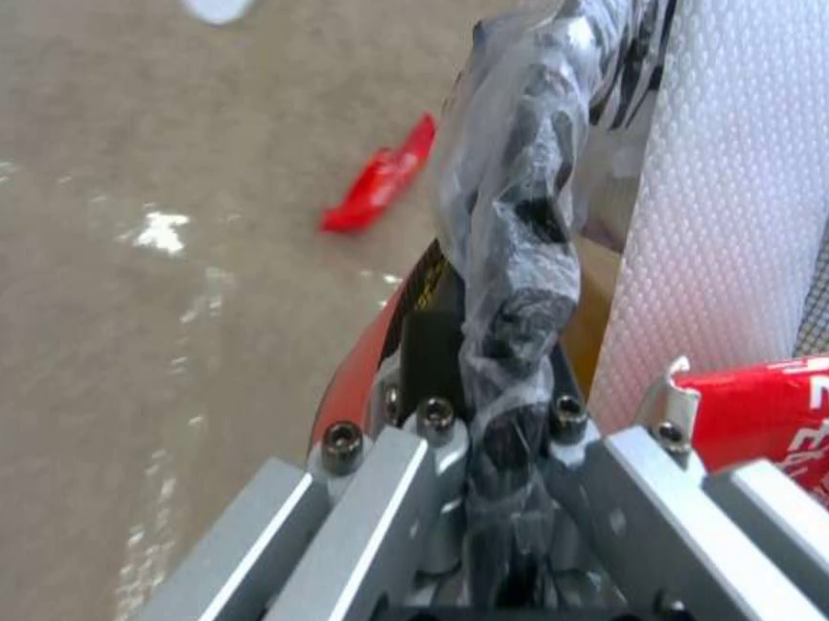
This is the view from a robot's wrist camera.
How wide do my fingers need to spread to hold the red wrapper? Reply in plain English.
Close to 59 millimeters.
